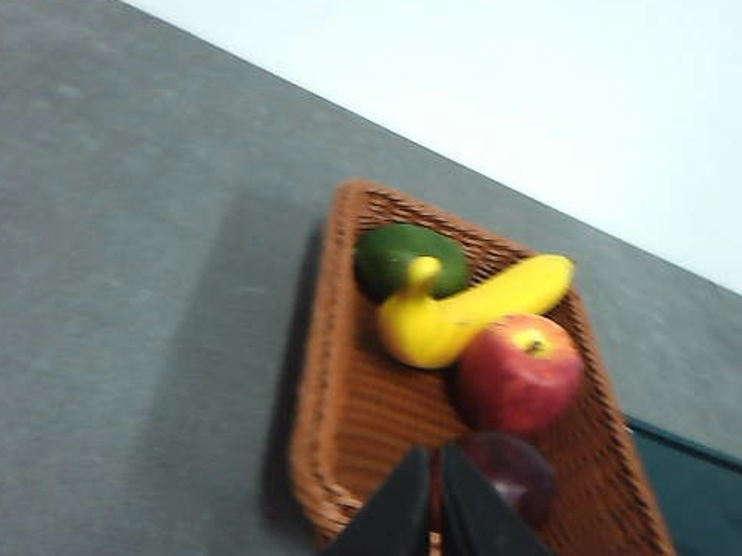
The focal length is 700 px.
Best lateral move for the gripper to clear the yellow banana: left.
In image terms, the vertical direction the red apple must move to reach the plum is down.
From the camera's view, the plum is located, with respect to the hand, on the right.
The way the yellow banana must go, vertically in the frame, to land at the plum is down.
